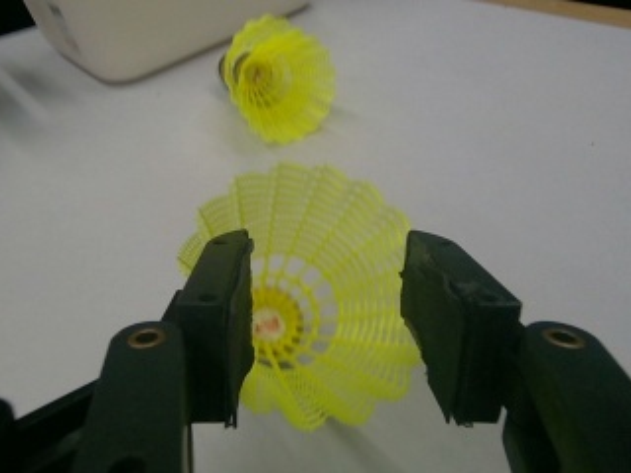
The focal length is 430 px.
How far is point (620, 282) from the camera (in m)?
0.173
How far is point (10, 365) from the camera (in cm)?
17.6
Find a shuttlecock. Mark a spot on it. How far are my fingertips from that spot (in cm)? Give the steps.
Where the fingertips would meet: at (324, 261), depth ≈ 11.2 cm
Shuttlecock: at (275, 64), depth ≈ 27.0 cm
Ahead = object depth - fingertip depth = 27.0 - 11.2 = 15.8 cm
Right of the fingertips ≈ -1.9 cm
Down from the fingertips ≈ -11.5 cm
Total distance = sqrt(ahead^2 + right^2 + down^2) = sqrt(15.8^2 + (-1.9)^2 + (-11.5)^2) = 19.6 cm
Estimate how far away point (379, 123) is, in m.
0.274
